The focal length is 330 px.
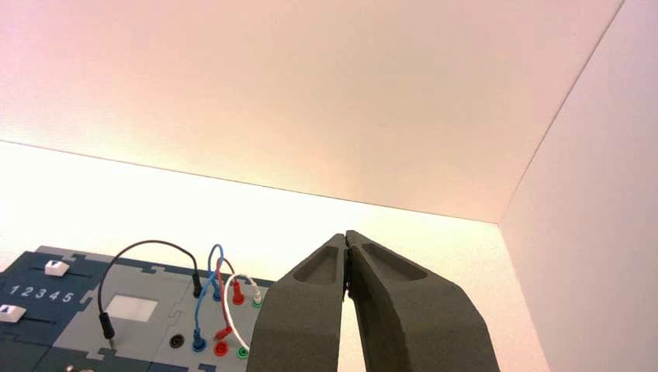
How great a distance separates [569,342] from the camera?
402 millimetres

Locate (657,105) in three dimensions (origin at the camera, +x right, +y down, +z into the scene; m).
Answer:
(0.347, -0.083, 0.345)

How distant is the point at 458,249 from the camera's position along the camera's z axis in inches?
22.50

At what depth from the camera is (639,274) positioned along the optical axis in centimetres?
33.5

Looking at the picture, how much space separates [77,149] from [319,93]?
1.755 ft

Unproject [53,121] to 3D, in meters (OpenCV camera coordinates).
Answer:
(-0.542, -0.125, 0.648)

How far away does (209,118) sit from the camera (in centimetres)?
59.1

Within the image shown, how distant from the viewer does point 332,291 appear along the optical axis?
8.3cm

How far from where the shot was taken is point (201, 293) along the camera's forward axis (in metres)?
0.34

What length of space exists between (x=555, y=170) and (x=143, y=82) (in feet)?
2.23

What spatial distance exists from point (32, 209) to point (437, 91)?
2.248ft

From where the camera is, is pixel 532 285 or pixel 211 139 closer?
pixel 532 285

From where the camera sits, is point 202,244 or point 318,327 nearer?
point 318,327

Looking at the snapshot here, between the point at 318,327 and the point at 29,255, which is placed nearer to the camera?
the point at 318,327

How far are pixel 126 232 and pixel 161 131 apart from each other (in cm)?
20.3

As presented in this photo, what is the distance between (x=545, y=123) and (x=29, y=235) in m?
0.82

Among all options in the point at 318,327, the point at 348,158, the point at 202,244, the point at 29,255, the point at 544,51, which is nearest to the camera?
the point at 318,327

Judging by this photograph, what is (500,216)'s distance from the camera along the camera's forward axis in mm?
621

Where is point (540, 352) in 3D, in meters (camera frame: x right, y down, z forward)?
(0.289, 0.229, 0.444)

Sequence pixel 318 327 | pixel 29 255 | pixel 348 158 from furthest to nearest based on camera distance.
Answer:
1. pixel 348 158
2. pixel 29 255
3. pixel 318 327

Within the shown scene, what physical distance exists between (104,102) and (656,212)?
81.3cm

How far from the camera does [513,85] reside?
483mm

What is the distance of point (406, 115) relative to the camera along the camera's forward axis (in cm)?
53.2
